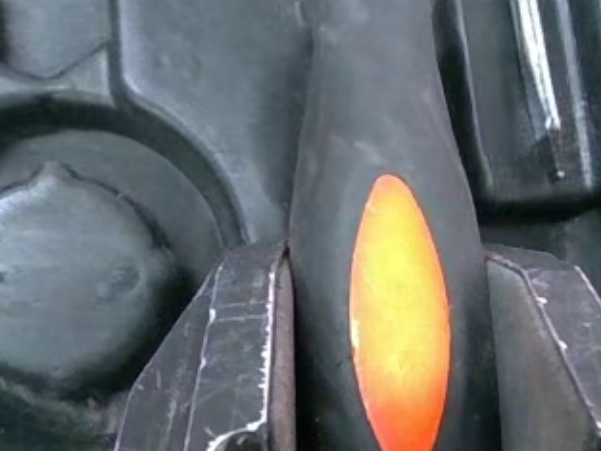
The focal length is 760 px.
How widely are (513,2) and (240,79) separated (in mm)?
53

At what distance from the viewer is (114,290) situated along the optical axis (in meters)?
0.12

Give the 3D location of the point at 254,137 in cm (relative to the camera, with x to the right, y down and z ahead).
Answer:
(-0.7, -1.4, 12.2)

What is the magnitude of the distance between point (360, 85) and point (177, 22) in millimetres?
46

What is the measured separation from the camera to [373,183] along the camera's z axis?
85mm

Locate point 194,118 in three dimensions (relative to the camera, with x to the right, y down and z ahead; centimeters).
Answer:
(-1.6, -1.7, 12.1)

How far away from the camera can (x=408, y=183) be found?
0.279 feet

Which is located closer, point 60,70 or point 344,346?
point 344,346

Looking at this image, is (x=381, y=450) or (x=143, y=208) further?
(x=143, y=208)

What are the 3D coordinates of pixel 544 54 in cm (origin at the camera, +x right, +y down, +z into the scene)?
(4.4, -3.1, 13.6)

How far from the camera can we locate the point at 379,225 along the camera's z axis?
82 millimetres

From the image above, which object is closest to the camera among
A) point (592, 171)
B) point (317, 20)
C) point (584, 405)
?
point (584, 405)

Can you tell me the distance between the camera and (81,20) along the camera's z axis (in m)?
0.12

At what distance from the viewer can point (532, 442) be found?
0.07 m

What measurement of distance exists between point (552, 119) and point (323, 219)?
69 millimetres

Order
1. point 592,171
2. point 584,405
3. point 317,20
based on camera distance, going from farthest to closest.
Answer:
1. point 592,171
2. point 317,20
3. point 584,405

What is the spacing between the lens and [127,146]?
0.12m

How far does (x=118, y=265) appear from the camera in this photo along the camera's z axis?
119 mm

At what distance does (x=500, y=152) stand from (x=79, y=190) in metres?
0.07

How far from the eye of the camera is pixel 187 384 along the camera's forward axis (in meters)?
0.06

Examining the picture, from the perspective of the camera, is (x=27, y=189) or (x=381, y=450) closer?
(x=381, y=450)

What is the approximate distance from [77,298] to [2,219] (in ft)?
0.05

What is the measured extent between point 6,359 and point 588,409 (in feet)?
0.28
